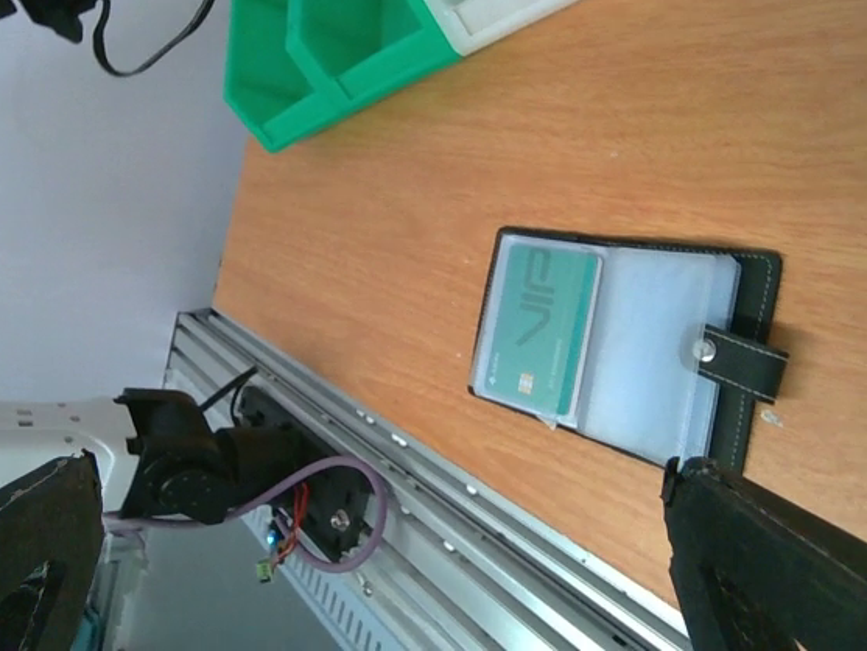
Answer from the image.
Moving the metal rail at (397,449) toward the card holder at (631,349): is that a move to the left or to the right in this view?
right

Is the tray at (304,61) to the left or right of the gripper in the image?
left

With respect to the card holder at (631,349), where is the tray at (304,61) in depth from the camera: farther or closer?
farther

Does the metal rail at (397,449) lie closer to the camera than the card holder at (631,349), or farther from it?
farther

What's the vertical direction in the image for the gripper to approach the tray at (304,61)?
up

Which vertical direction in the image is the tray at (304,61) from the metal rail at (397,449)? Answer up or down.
up

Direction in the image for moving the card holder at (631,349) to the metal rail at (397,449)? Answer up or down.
down

